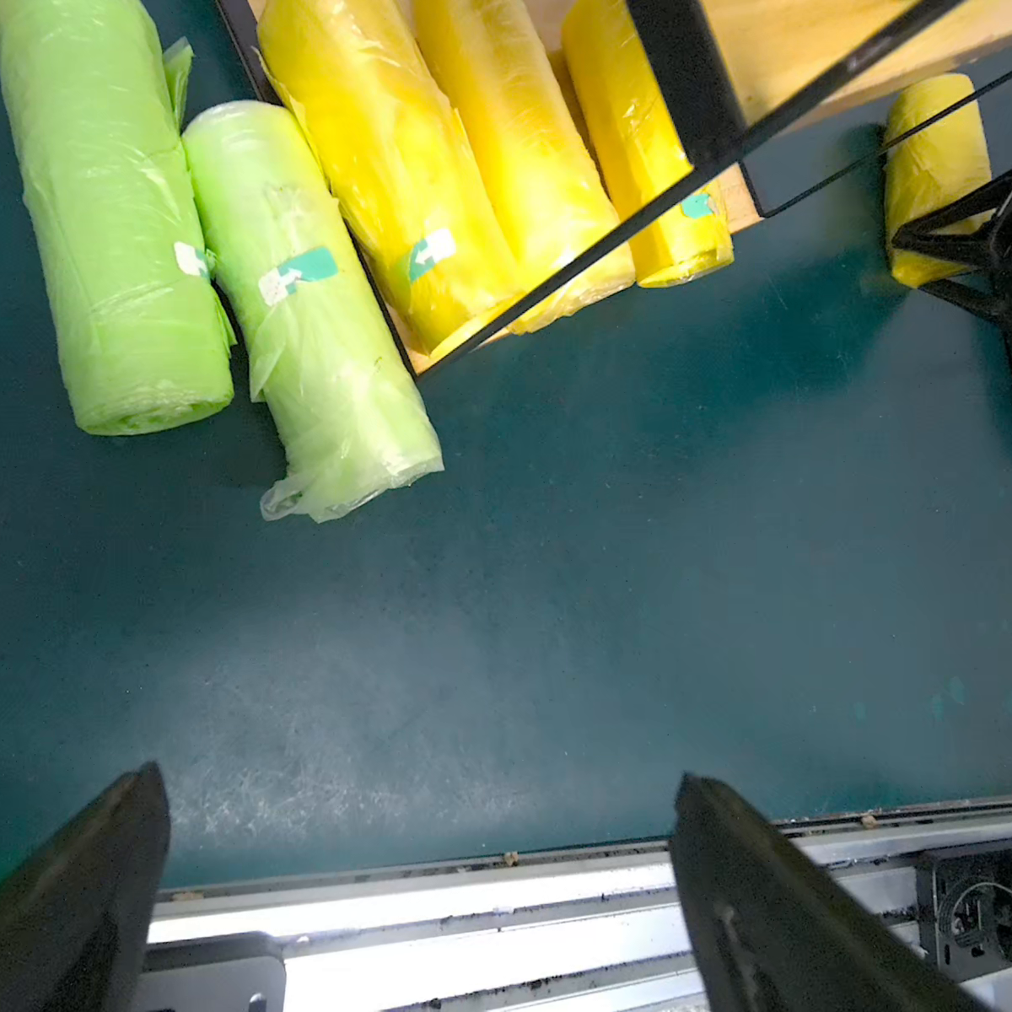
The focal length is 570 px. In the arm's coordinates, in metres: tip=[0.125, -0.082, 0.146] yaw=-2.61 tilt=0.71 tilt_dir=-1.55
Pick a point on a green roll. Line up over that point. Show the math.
Green roll: pixel (332, 381)
Going straight down, the gripper lands at: (281, 672)
Gap right in the image: about 0.006 m
Gap up in the image: about 0.099 m
Image right, in the arm's axes = (cos(yaw), sin(yaw)) = (cos(-2.61), sin(-2.61)) = (-0.862, -0.507)
Image up, in the arm's axes = (-sin(yaw), cos(yaw)) = (0.507, -0.862)
Move = gap right * image right + gap up * image up = 0.006 * (-0.862, -0.507) + 0.099 * (0.507, -0.862) = (0.045, -0.088) m
Target = tip + move = (0.125, -0.082) + (0.045, -0.088) = (0.170, -0.170) m
Distance to move = sqrt(0.045^2 + (-0.088)^2) = 0.099 m
Lined up already (within 0.02 m)? 0.099 >= 0.02, so no
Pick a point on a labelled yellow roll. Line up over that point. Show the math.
Labelled yellow roll: pixel (478, 36)
Going straight down, the gripper lands at: (281, 672)
Gap right in the image: about 0.059 m
Gap up in the image: about 0.234 m
Image right, in the arm's axes = (cos(yaw), sin(yaw)) = (cos(-2.61), sin(-2.61)) = (-0.862, -0.507)
Image up, in the arm's axes = (-sin(yaw), cos(yaw)) = (0.507, -0.862)
Move = gap right * image right + gap up * image up = 0.059 * (-0.862, -0.507) + 0.234 * (0.507, -0.862) = (0.068, -0.232) m
Target = tip + move = (0.125, -0.082) + (0.068, -0.232) = (0.193, -0.314) m
Distance to move = sqrt(0.068^2 + (-0.232)^2) = 0.242 m
Lined up already (within 0.02 m)? 0.242 >= 0.02, so no
